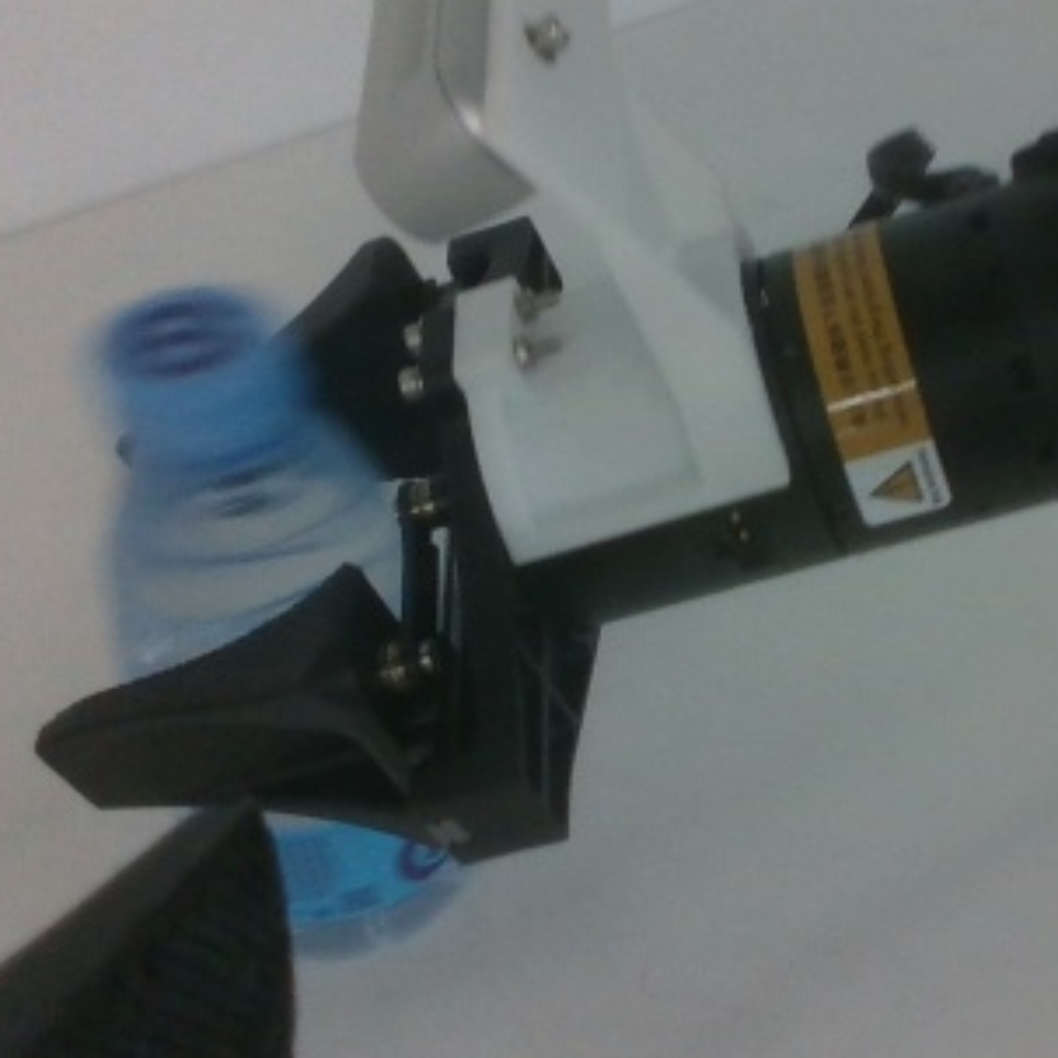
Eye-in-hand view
1. If you stretched a string from the blue cap located at (211,378) straight to the bottle located at (256,501), how long would it be? In inches, please. Round it. Spell it out.
One inch.
2. How much is the width of the blue cap? In inches, please. Round it. Spell it out.
One inch.
3. What is the depth value of the blue cap? In inches, please. Round it. Spell it out.
Ten inches.
4. How far is the bottle from me, looking through this camera? In inches, please. Round it. Spell it out.
Eleven inches.
